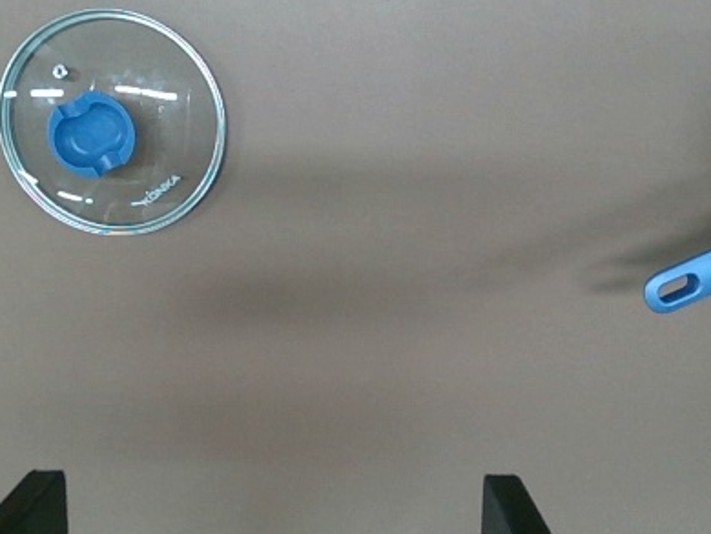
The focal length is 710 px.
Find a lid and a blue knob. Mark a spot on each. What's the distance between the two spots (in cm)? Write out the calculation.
Lid: pixel (108, 99), depth ≈ 48.6 cm
Blue knob: pixel (92, 130), depth ≈ 49.2 cm
Gap across the image ≈ 2.4 cm
Depth gap = 49.2 - 48.6 = 0.6 cm
Straight-line distance = √(gap across the image² + depth gap²) = √(2.4² + 0.6²) = 2.5 cm
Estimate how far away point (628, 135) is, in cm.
54.0
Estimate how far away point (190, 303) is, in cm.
57.6
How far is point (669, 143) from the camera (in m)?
0.542
